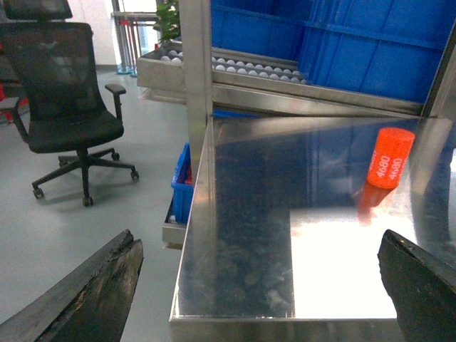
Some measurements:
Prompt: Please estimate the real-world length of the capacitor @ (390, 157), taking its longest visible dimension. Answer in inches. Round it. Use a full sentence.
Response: The longest visible dimension of the capacitor @ (390, 157) is 4 in.

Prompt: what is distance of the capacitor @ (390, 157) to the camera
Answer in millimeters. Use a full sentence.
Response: The distance between the lens and the capacitor @ (390, 157) is 417 mm.

